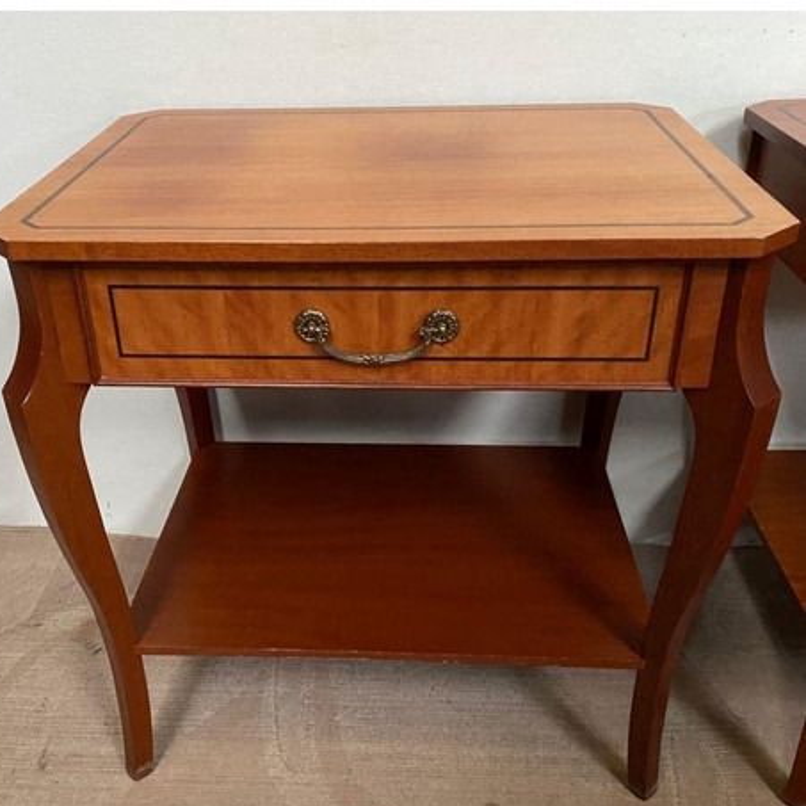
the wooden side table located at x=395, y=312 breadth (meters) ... 0.558
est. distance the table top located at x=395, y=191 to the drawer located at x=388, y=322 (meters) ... 0.104
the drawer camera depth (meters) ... 0.947
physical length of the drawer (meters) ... 0.415
